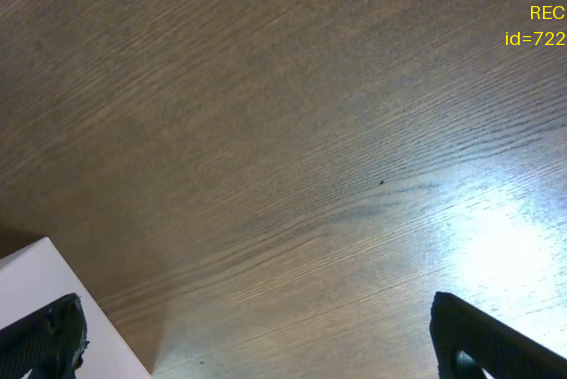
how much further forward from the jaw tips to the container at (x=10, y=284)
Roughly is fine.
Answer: 135 mm
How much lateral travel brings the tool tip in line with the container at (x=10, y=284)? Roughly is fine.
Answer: left by 186 mm
